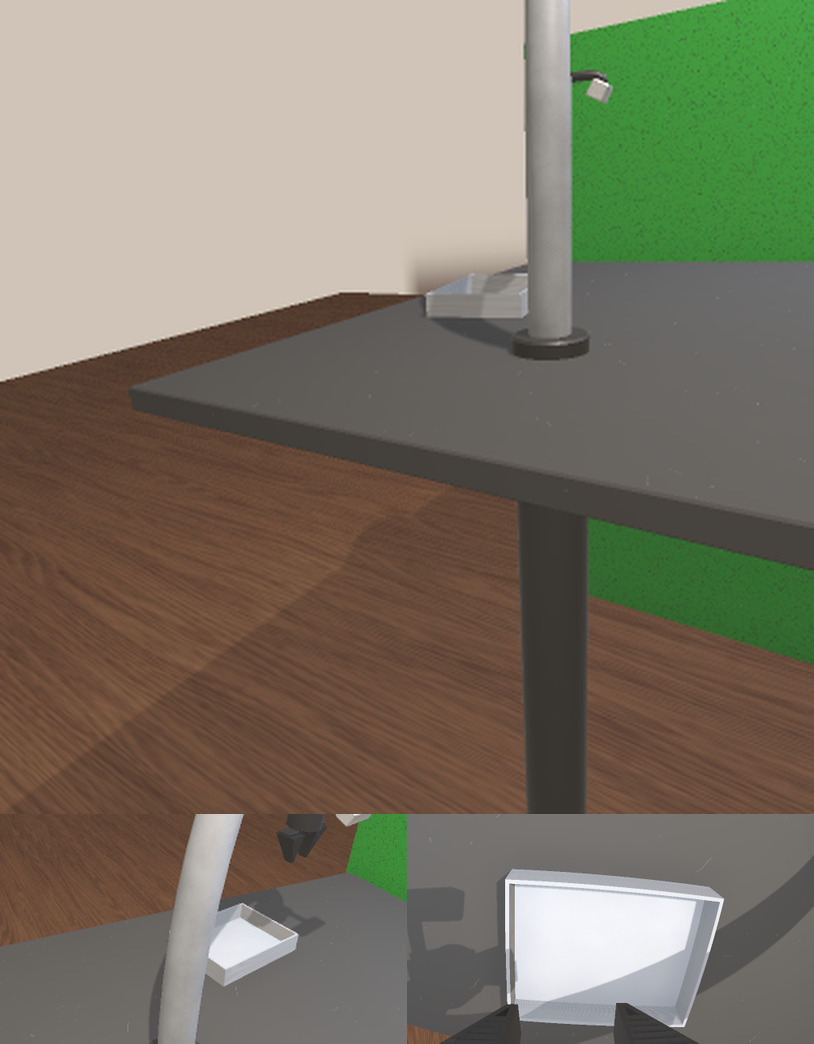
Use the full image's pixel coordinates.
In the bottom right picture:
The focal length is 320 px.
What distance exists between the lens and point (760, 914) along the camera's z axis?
1.104ft

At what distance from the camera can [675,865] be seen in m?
0.30

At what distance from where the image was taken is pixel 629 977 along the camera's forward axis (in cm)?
34.6

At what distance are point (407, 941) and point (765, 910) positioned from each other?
402 millimetres

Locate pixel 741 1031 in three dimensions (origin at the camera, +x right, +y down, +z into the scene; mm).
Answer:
(191, 141, 413)

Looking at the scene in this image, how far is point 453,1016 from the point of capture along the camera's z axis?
348 mm

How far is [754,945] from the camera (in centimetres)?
35.3

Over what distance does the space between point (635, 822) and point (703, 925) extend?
12.2 cm

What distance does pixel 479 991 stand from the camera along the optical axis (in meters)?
0.34

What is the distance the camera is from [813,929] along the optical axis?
35.6 centimetres

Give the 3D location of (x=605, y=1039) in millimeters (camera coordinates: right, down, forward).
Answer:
(-4, 139, 387)

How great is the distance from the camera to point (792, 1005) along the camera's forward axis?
1.336 feet
